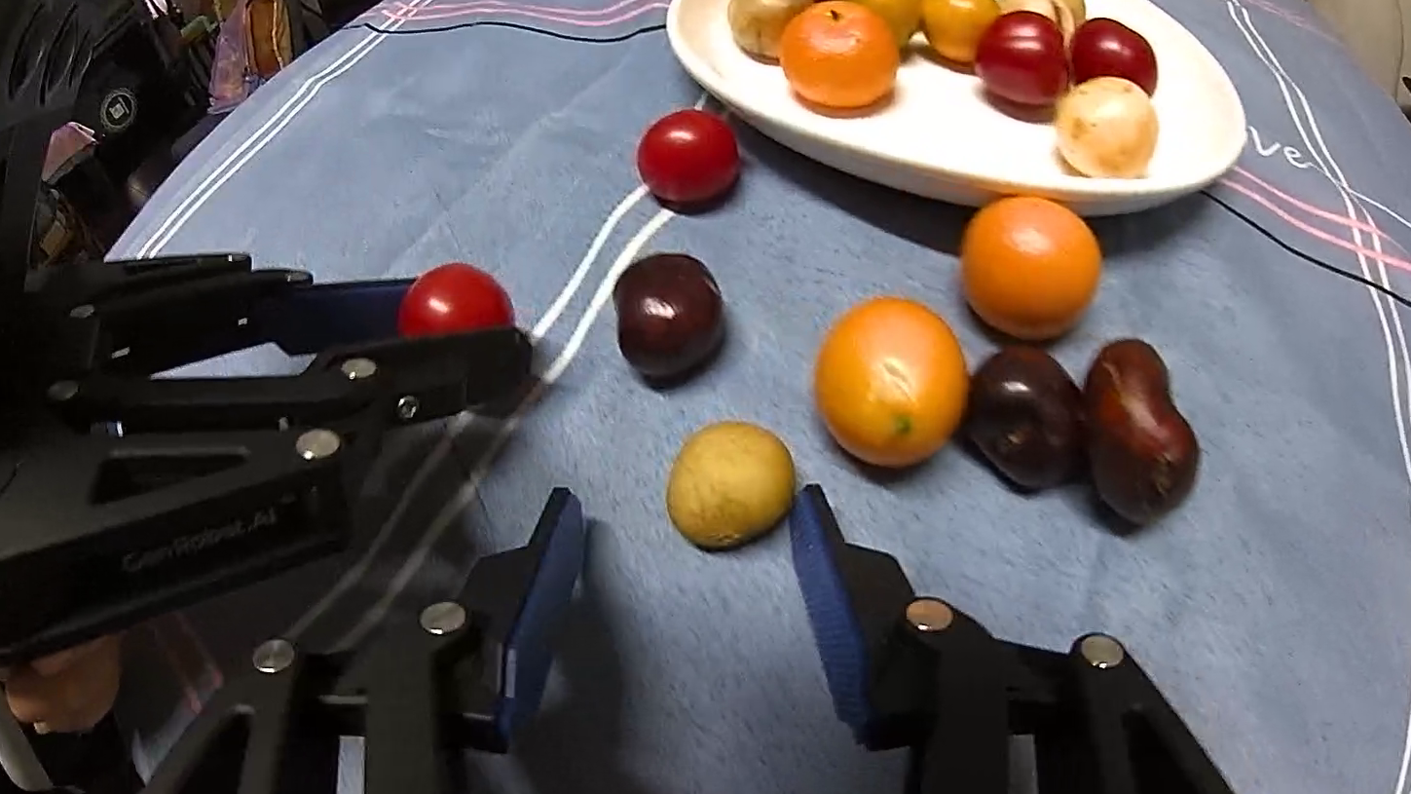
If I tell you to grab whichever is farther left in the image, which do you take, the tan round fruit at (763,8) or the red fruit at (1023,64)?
the tan round fruit
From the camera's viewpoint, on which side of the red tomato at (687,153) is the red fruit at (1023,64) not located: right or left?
left
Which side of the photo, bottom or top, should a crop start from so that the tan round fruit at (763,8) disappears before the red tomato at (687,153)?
top
